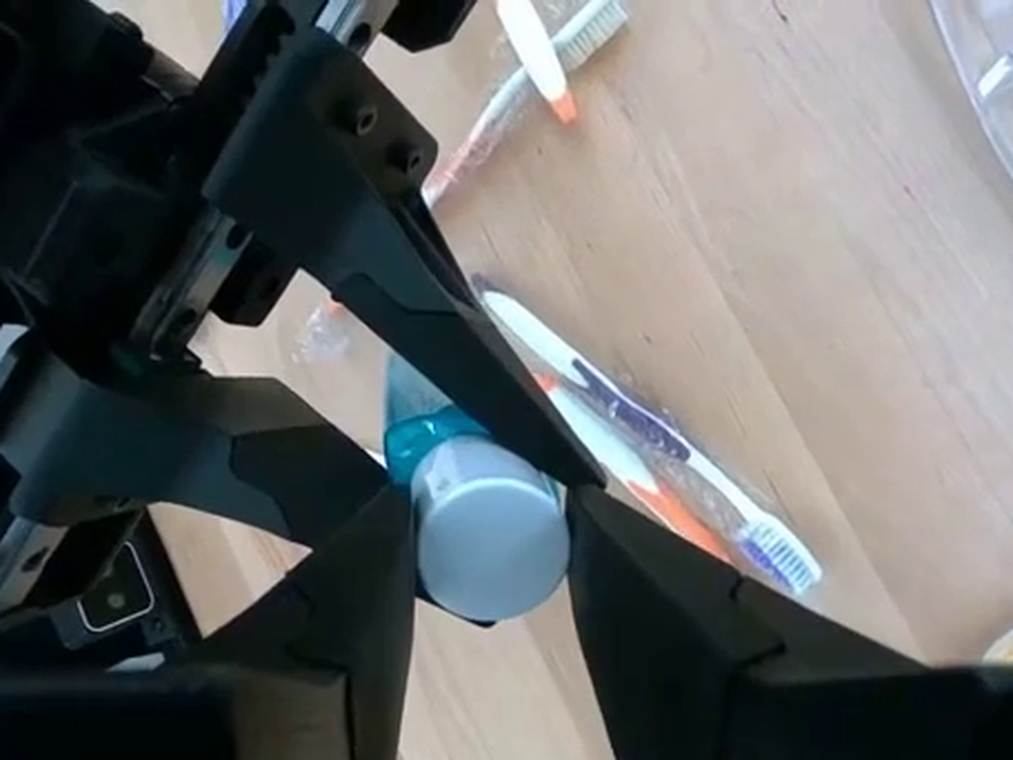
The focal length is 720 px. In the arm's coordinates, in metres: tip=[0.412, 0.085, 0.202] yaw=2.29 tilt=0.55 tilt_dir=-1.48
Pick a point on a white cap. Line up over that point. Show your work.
White cap: pixel (494, 541)
Where the gripper would land: (679, 419)
Error right in the picture ≈ 0.001 m
Error up in the picture ≈ -0.002 m
Picture right, in the arm's axes = (cos(yaw), sin(yaw)) = (cos(2.29), sin(2.29)) = (-0.659, 0.752)
Picture up, in the arm's axes = (-sin(yaw), cos(yaw)) = (-0.752, -0.659)
Move = error right × picture right + error up × picture up = 0.001 × (-0.659, 0.752) + (-0.002) × (-0.752, -0.659) = (0.001, 0.002) m
New position = tip + move = (0.412, 0.085) + (0.001, 0.002) = (0.413, 0.087) m
Length of the move = √(0.001² + 0.002²) = 0.002 m
Lined up to begin with (within 0.02 m)? 0.002 < 0.02, so yes
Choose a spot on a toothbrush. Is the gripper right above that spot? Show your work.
Toothbrush: pixel (760, 536)
Where the gripper would land: (679, 419)
Error right in the picture ≈ 0.032 m
Error up in the picture ≈ -0.045 m
Picture right, in the arm's axes = (cos(yaw), sin(yaw)) = (cos(2.29), sin(2.29)) = (-0.659, 0.752)
Picture up, in the arm's axes = (-sin(yaw), cos(yaw)) = (-0.752, -0.659)
Move = error right × picture right + error up × picture up = 0.032 × (-0.659, 0.752) + (-0.045) × (-0.752, -0.659) = (0.013, 0.054) m
New position = tip + move = (0.412, 0.085) + (0.013, 0.054) = (0.425, 0.139) m
Length of the move = √(0.013² + 0.054²) = 0.056 m
Lined up (within 0.02 m)? 0.056 ≥ 0.02, so no
